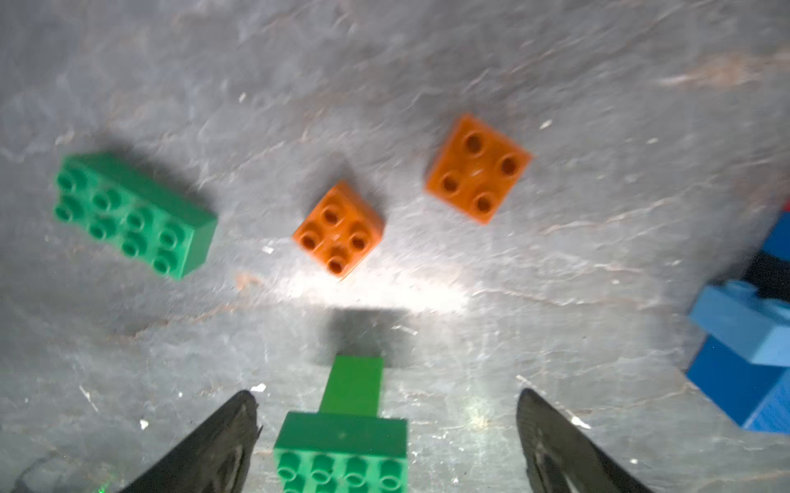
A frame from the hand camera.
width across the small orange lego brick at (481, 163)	0.032 m.
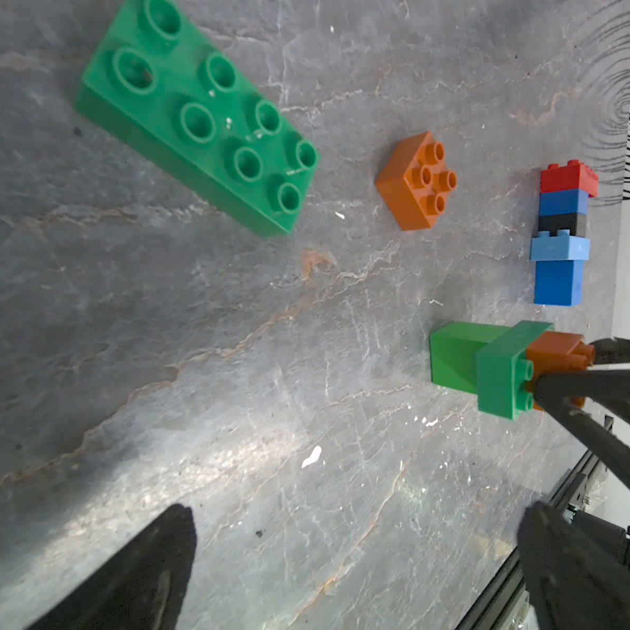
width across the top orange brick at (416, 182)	0.037 m.
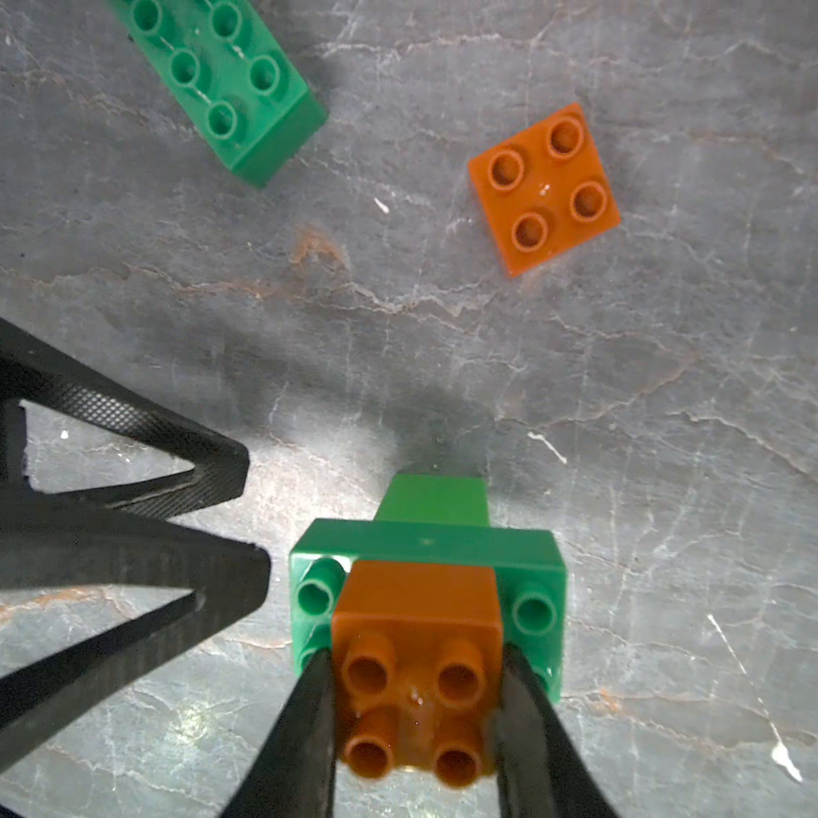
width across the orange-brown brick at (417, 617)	0.030 m.
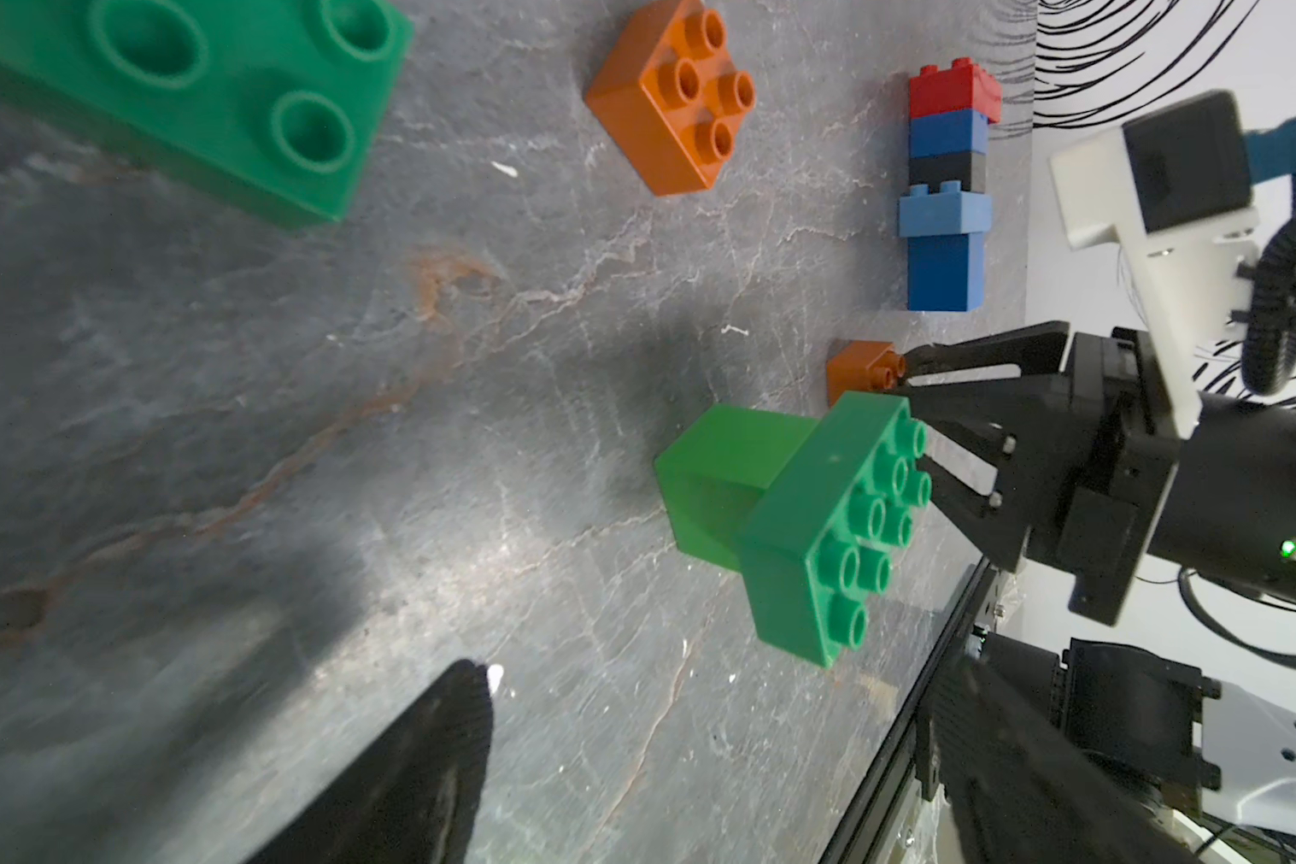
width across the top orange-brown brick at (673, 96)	0.036 m.
